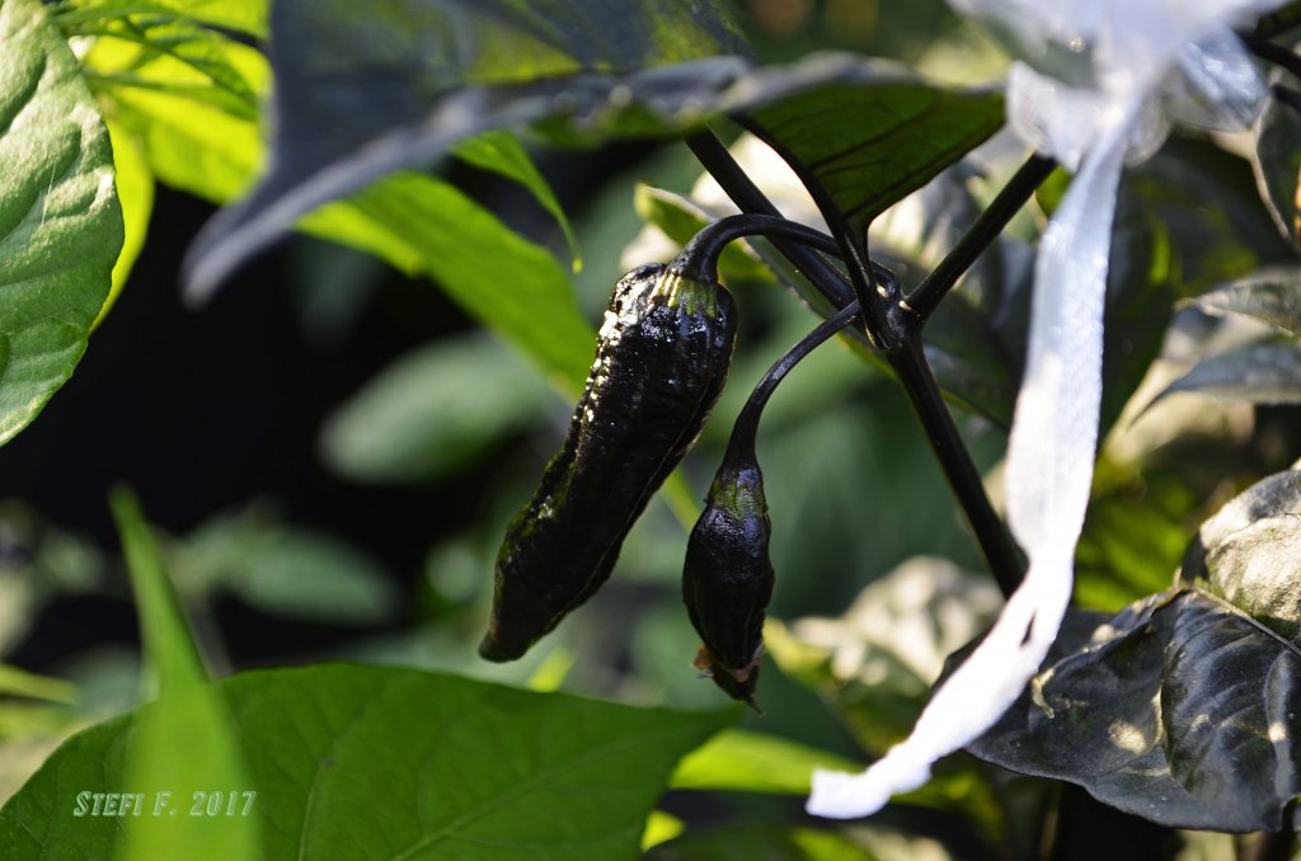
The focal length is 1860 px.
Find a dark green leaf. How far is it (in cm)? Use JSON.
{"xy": [874, 137], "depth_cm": 16.9}
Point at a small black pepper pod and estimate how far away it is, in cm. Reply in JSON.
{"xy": [611, 448], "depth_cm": 17.3}
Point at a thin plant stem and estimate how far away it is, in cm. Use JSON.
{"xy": [957, 465], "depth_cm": 19.3}
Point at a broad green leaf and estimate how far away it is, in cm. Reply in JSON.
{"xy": [383, 225], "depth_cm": 23.4}
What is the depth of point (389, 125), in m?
0.14
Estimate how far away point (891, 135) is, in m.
0.17
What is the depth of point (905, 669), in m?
0.27
